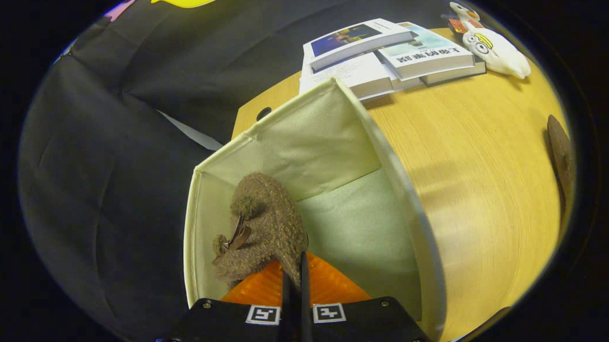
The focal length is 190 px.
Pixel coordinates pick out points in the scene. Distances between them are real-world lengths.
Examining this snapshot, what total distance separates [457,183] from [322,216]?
200 mm

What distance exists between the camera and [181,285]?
472mm

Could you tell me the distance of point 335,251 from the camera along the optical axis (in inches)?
9.23

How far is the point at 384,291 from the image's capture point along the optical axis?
17.3 centimetres

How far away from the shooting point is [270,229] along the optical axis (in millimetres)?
129

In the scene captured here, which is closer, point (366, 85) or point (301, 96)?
point (301, 96)

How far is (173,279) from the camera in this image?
1.503ft

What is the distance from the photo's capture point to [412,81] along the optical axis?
0.25m

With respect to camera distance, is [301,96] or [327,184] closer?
[301,96]

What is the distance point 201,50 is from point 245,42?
15.9 cm

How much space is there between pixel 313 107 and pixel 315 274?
0.14 m

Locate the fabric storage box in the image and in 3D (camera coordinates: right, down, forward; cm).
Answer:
(326, 139), at (2.1, -3.6, 18.2)

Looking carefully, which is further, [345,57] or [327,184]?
[345,57]

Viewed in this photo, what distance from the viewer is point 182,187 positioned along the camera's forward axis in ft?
2.10

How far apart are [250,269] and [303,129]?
0.14m

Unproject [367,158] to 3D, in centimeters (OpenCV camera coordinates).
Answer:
(7.3, -1.8, 21.4)

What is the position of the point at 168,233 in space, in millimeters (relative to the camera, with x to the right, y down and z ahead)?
(-492, 256, 531)

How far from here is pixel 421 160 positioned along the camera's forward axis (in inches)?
9.15
